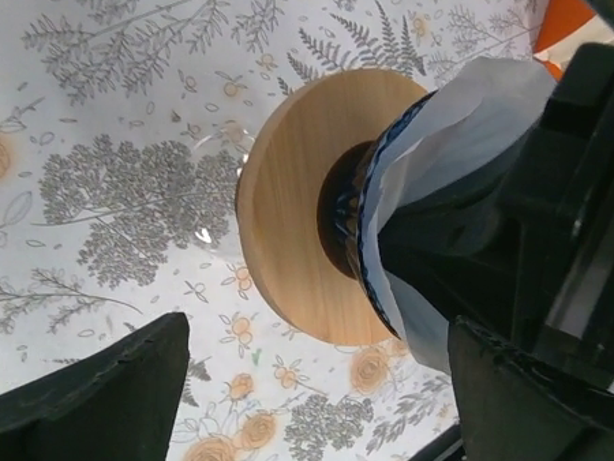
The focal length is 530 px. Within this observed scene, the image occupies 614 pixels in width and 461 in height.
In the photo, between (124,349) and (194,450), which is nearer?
(124,349)

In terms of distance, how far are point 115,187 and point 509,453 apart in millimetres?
271

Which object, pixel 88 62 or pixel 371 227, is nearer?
pixel 371 227

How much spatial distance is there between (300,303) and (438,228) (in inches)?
2.96

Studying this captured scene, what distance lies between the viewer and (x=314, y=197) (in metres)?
0.213

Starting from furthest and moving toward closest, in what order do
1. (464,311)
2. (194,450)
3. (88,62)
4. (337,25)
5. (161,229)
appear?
(337,25) > (194,450) > (161,229) > (88,62) > (464,311)

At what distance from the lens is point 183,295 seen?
1.119ft

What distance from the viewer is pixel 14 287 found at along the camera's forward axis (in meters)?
0.289

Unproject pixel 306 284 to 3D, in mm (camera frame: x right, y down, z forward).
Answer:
(0, 22, 216)

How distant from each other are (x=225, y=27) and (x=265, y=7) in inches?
1.28

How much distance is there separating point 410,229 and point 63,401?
118 millimetres

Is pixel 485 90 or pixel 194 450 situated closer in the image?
pixel 485 90

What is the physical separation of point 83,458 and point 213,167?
10.72 inches

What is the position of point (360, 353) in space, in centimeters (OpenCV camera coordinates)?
(4.4, 10.0, 42.6)

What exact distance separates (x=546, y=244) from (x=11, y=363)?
290mm

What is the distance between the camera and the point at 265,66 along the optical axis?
35.5 centimetres

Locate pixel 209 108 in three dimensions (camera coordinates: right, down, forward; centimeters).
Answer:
(-6.1, -7.6, 33.8)

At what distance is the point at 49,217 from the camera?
29.5 cm

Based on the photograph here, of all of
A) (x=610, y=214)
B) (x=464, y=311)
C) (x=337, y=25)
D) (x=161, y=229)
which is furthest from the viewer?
(x=337, y=25)

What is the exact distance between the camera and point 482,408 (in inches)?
4.38

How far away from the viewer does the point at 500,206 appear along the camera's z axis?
0.107 m

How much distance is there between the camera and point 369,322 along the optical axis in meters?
0.234

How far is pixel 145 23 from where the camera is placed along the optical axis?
312mm
